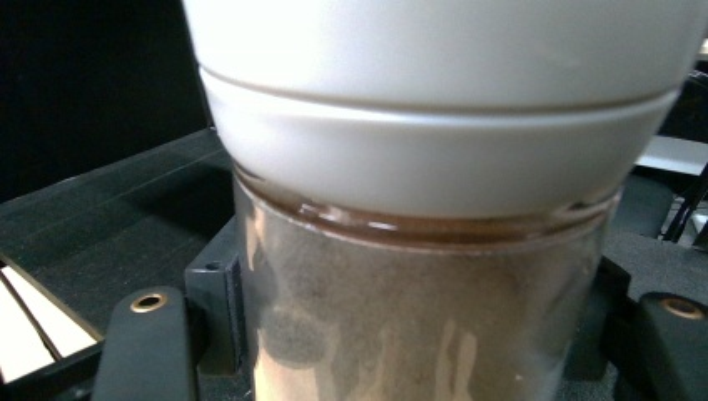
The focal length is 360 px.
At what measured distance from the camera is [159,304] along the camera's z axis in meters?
0.07

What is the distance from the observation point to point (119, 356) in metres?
0.06

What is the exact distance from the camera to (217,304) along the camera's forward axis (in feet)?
0.25

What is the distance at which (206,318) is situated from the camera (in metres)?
0.08

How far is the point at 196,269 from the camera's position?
0.243ft

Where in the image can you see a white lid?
(434,92)

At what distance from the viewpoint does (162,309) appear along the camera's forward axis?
66 mm

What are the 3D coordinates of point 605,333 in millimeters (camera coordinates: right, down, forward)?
(52, 27, 74)

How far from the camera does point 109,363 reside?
0.179ft

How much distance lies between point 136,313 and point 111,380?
0.57 inches

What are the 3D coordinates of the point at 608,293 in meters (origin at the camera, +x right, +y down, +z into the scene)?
(0.052, 0.019, 0.073)

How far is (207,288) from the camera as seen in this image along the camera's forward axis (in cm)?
7.5
